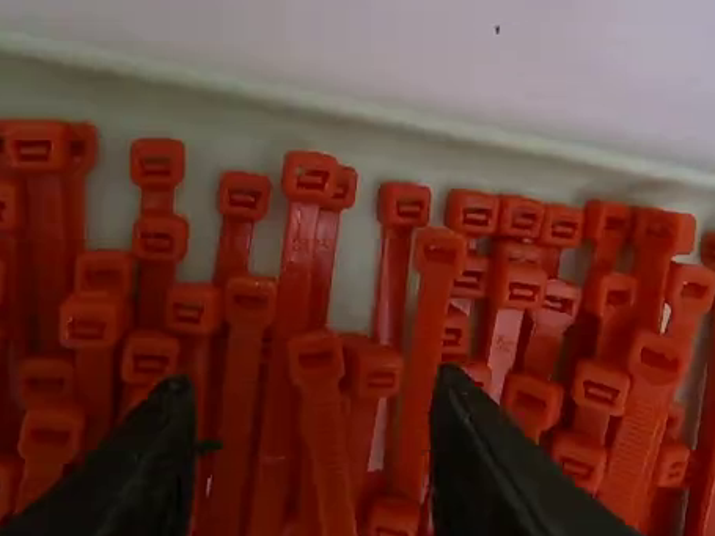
**Question:** Range to the tray at (267, 117)?
**Answer:** about 4.4 in

**Question:** You're looking through the wrist camera. How would you move to aim straight at the tray at (267, 117)?
**Answer:** left by 0.3 in, up by 1.3 in

